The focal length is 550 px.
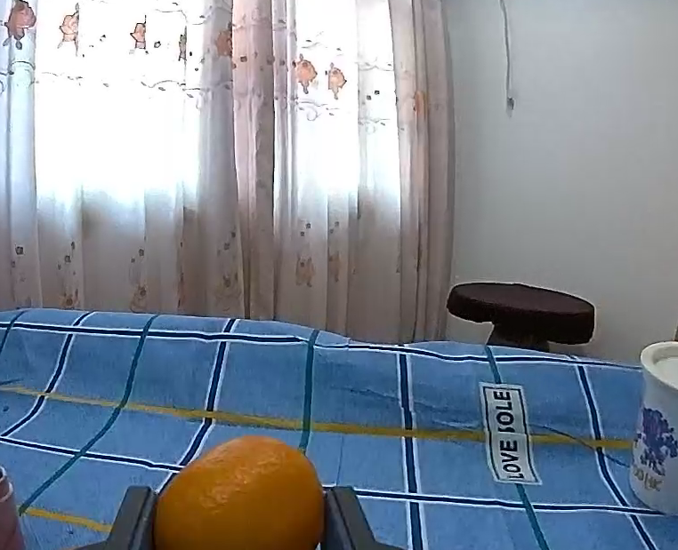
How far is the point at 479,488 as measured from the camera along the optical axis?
0.334 metres

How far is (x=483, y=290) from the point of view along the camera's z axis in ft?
7.218

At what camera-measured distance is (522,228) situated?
2.456 metres

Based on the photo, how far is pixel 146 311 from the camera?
1.361m

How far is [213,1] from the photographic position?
1397 millimetres

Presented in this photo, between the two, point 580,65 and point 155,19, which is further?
point 580,65

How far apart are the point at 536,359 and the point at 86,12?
4.155 ft

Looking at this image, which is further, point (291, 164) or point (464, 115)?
point (464, 115)

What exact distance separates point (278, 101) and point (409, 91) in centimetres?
81.5

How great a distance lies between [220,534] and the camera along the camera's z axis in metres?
0.095

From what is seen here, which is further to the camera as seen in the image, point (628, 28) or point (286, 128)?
point (628, 28)

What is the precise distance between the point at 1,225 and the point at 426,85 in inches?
74.75

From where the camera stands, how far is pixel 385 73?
214.1cm

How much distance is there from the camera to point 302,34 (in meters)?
1.745

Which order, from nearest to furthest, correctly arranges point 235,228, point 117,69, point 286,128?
point 117,69
point 235,228
point 286,128

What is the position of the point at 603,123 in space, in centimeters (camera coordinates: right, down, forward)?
(120.2, -70.3, 219.0)

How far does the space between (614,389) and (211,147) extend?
1.283m

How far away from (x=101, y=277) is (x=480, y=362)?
1.103 meters

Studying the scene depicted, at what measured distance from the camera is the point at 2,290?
1.034 m

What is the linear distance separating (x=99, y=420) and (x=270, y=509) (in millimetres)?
348

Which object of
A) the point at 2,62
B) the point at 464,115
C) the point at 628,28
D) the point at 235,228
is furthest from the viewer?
the point at 464,115

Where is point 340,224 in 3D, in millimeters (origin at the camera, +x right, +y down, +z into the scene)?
(8, -185, 2001)

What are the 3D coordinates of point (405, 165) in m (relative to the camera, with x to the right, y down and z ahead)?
(0.286, -0.461, 2.267)
